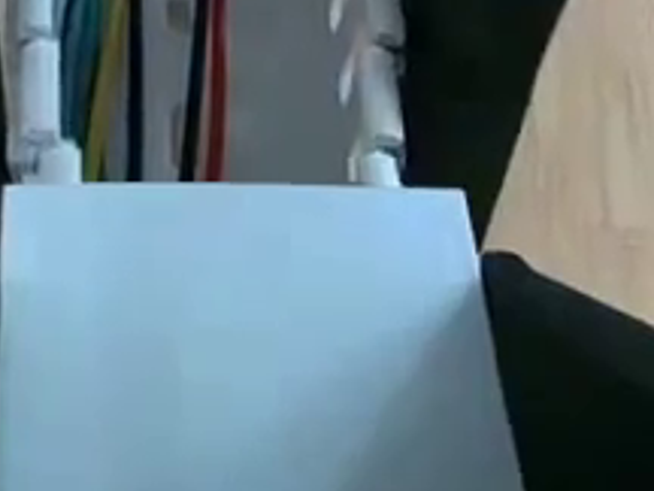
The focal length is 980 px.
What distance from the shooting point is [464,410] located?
3.93 inches

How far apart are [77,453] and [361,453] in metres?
0.027

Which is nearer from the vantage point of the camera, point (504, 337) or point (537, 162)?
point (504, 337)

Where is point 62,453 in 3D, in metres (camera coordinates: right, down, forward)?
(-0.025, 0.019, 0.090)

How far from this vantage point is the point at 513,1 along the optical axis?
118 millimetres

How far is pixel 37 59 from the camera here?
0.102m

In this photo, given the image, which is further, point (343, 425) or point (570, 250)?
point (570, 250)

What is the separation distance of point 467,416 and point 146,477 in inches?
1.23

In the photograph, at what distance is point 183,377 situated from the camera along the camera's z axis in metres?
0.096

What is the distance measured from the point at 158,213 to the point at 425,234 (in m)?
0.028

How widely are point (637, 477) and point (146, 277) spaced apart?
0.153ft

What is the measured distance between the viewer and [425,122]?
0.124 metres

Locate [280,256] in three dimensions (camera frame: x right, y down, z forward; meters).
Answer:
(-0.005, 0.001, 0.102)

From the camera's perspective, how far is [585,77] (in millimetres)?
173

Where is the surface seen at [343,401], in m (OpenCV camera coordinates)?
(0.001, 0.015, 0.098)

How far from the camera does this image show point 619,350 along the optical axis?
0.088 meters

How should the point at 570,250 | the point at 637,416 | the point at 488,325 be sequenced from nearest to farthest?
the point at 637,416 < the point at 488,325 < the point at 570,250

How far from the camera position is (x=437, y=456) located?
0.322ft

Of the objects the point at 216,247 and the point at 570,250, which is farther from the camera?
the point at 570,250

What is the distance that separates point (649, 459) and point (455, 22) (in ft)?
0.188

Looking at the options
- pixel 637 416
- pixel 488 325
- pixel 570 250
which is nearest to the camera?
pixel 637 416

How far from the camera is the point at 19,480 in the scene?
0.289ft
